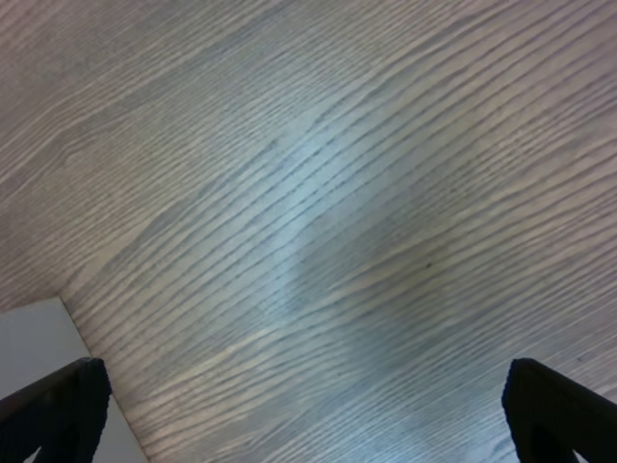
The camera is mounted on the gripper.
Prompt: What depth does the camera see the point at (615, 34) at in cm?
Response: 29.5 cm or so.

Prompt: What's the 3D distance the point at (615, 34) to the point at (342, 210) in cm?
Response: About 22.8 cm, straight-line.

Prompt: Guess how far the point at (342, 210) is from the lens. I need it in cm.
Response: About 31.8 cm from the camera.

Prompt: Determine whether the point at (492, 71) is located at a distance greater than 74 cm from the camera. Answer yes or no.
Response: no

